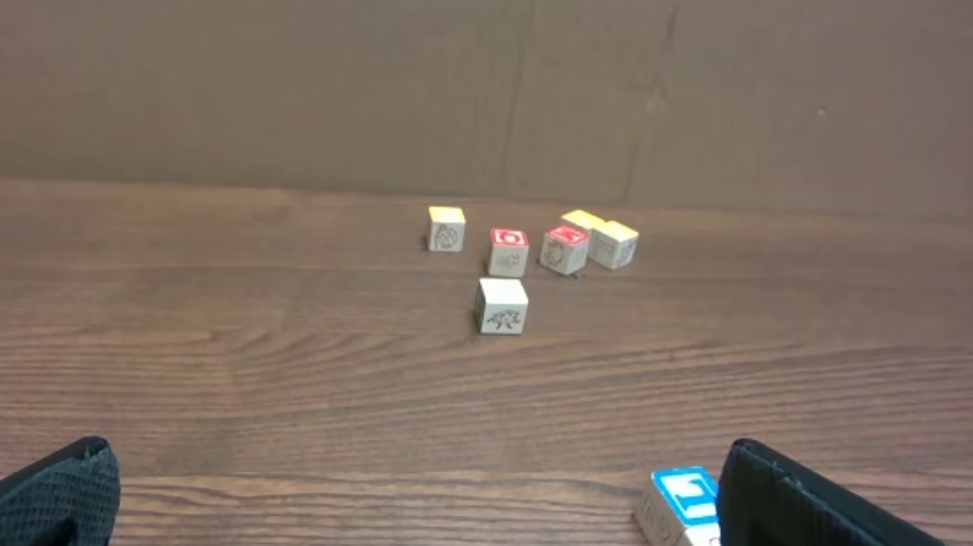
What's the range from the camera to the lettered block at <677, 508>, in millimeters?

Looking through the camera, the lettered block at <677, 508> is about 261 mm away.

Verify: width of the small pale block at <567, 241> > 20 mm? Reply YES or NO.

YES

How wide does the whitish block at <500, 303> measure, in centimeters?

Side to side, the width of the whitish block at <500, 303> is about 3.5 cm.

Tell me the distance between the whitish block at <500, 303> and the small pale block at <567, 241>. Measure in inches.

As the crow flies, the whitish block at <500, 303> to the small pale block at <567, 241> is 4.9 in.

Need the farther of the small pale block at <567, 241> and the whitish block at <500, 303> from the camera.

Given the small pale block at <567, 241> and the whitish block at <500, 303>, the farther one from the lens is the small pale block.

